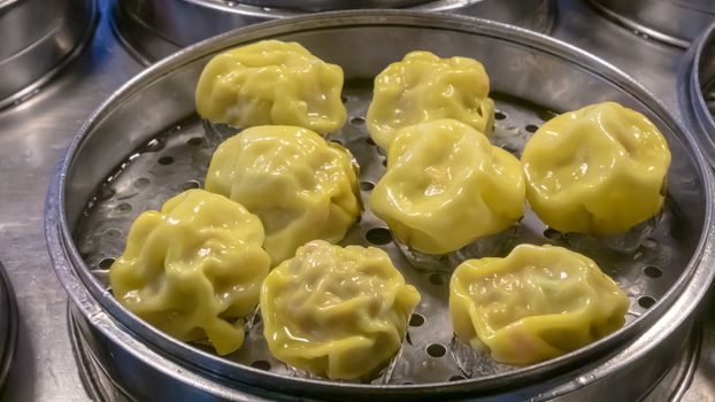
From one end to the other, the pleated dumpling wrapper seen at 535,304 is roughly 5 centimetres.
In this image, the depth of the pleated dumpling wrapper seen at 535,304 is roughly 36 centimetres.
